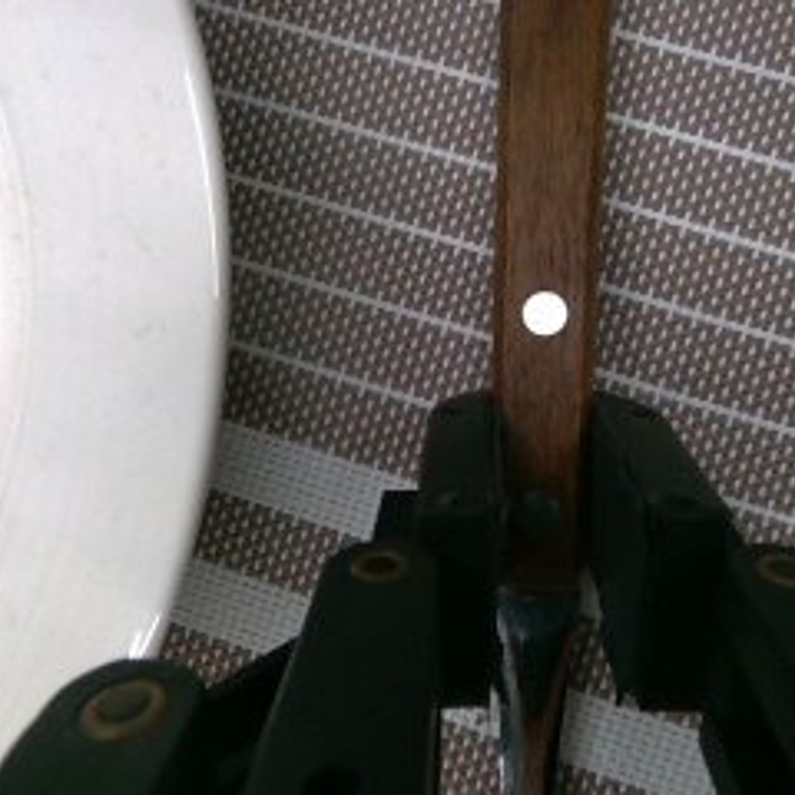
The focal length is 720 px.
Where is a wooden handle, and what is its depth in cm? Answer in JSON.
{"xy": [544, 91], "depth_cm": 8.4}
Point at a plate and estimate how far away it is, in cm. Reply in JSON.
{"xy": [38, 561], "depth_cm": 9.3}
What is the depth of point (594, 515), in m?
0.088
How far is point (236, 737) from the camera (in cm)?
6.1
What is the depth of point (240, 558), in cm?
11.8
